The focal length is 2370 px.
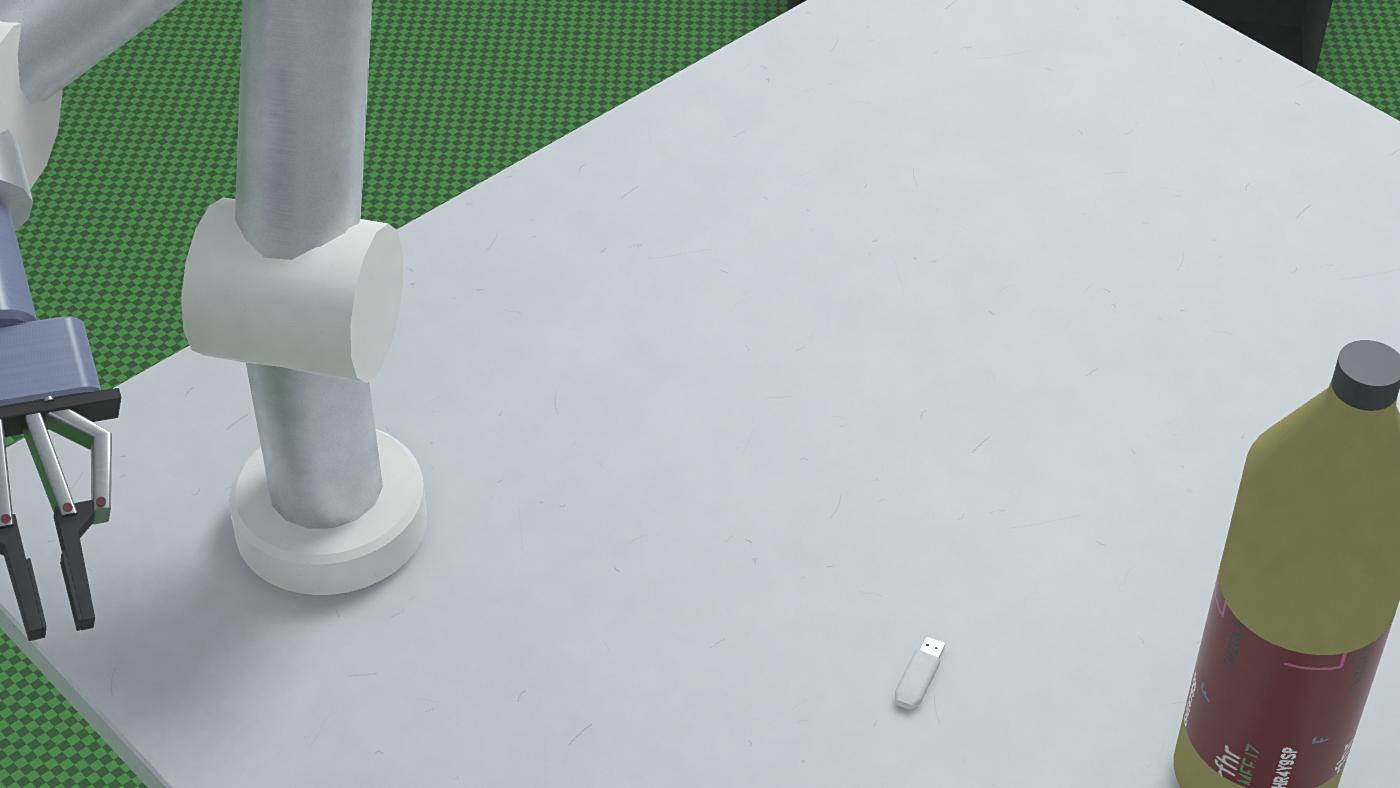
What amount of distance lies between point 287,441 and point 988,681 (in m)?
0.42

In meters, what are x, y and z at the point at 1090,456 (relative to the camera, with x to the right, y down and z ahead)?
(0.241, 0.039, 1.461)

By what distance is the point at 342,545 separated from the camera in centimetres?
136.0

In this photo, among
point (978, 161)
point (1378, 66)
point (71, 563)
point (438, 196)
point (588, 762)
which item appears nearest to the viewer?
point (71, 563)

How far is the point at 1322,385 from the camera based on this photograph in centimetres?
150.6

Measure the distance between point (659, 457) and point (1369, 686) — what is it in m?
0.46

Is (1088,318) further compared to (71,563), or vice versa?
(1088,318)

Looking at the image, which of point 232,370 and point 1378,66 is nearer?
point 232,370

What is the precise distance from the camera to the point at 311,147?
1.22 meters

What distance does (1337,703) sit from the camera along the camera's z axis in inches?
46.65

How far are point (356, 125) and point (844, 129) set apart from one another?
1.750 ft

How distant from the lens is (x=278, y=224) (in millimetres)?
1235

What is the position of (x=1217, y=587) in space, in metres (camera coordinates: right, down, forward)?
(0.260, 0.097, 1.190)

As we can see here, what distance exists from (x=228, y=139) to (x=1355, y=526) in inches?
90.89

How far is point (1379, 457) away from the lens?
1.09 m

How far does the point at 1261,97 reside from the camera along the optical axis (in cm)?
171.5

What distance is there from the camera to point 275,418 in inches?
51.58
